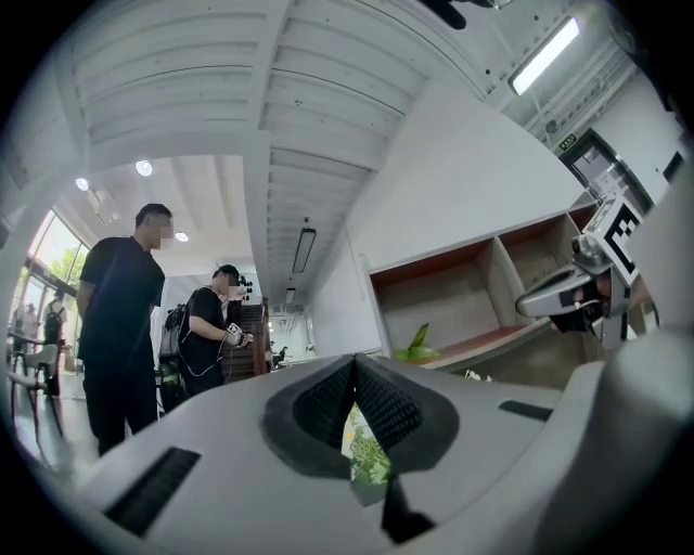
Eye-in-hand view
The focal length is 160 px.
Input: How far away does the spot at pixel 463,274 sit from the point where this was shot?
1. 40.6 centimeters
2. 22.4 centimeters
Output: 1
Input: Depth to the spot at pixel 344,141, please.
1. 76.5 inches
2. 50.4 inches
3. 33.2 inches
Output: 2
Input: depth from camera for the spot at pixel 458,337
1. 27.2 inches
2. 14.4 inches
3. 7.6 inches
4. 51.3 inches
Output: 2
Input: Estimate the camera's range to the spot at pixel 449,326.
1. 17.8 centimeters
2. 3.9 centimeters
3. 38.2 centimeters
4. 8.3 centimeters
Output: 3
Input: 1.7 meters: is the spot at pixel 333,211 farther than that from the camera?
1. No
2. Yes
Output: 2
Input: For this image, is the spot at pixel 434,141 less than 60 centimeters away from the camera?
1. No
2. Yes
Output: 1
